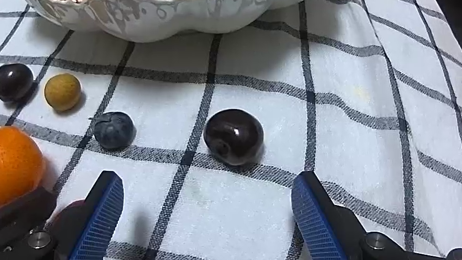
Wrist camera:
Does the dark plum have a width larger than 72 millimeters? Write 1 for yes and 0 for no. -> 0
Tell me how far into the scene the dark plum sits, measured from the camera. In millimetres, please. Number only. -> 146
